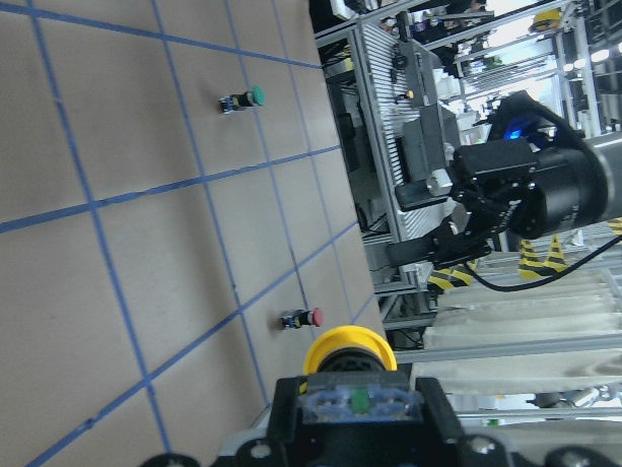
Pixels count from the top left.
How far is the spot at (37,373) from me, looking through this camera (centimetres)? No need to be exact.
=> About 50 cm from the camera.
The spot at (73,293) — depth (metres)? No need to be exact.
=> Its depth is about 0.55 m.
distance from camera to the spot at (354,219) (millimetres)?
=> I'd estimate 1487 mm.
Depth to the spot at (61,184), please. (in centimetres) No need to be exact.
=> Around 57 cm.
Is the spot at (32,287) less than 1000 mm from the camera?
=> yes
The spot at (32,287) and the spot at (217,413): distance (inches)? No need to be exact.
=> Straight line: 14 in.
